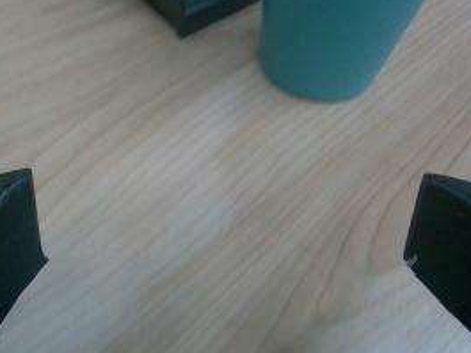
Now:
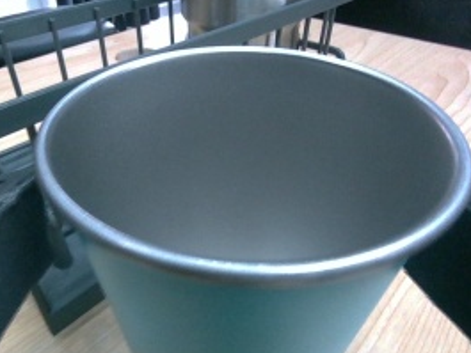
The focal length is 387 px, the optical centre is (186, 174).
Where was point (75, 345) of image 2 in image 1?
[199, 44]
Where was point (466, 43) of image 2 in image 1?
out of view
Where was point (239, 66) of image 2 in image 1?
out of view
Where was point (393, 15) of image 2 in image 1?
out of view
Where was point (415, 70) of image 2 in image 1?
out of view
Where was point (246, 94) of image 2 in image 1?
out of view
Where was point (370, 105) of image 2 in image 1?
out of view
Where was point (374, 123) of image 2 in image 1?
out of view
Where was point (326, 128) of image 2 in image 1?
out of view
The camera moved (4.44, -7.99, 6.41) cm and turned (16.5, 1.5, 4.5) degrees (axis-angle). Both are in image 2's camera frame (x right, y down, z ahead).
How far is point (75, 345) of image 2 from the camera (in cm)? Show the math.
In image 1: (199, 44)
Lens distortion: small
Without the rotation = (199, 44) rotated by (-16.5, -1.5, -4.5) degrees = (183, 160)
Parallax in y = 160 - 345 = -185 px
Pixels from centre = 160 - 174 = -14 px
Depth = (focal length · move down - pixels from centre · move ahead) / parallax = (387 · (-7.99) - (-14) · 6.41) / (-185) = (-3092.13 - (-89.74)) / (-185) = -3002.39 / (-185) = 16.2 cm
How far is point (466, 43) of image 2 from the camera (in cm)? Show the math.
In image 1: out of view, so can't triangulate
Estimated depth ≈ 105.4 cm
